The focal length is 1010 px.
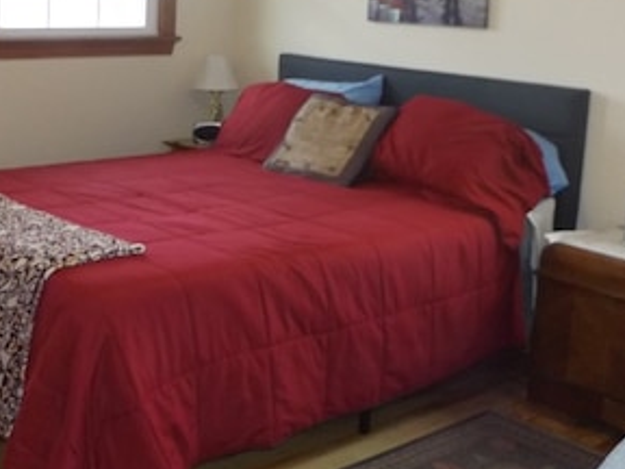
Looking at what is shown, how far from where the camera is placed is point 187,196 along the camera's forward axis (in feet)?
11.7

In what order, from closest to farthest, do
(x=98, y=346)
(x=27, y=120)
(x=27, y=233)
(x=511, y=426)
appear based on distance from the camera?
(x=98, y=346) < (x=27, y=233) < (x=511, y=426) < (x=27, y=120)

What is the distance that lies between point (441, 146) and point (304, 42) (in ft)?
4.27

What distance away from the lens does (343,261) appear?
305 cm

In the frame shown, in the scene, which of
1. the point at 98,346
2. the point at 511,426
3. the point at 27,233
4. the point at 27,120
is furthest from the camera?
the point at 27,120

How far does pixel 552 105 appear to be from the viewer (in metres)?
3.89

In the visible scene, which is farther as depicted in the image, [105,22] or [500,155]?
[105,22]

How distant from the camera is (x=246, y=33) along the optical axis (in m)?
5.12

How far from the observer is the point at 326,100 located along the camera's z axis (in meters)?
4.20

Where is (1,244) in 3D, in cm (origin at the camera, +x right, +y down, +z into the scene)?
(-88, 3, 280)

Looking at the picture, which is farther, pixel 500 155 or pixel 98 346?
pixel 500 155

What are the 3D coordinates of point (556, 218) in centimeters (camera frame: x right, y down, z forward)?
(92, -7, 394)

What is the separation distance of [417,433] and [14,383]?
136 centimetres

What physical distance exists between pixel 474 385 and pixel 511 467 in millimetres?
636

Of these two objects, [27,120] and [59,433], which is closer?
[59,433]

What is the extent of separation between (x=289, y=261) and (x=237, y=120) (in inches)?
65.2

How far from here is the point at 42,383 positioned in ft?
8.26

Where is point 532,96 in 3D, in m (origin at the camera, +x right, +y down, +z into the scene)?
(0.84, -0.53, 3.95)

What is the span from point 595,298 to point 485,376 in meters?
0.65

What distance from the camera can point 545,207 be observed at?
3.73 meters

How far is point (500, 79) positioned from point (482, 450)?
1552 millimetres

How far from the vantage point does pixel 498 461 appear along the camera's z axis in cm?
319

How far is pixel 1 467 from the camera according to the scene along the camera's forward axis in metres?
2.94
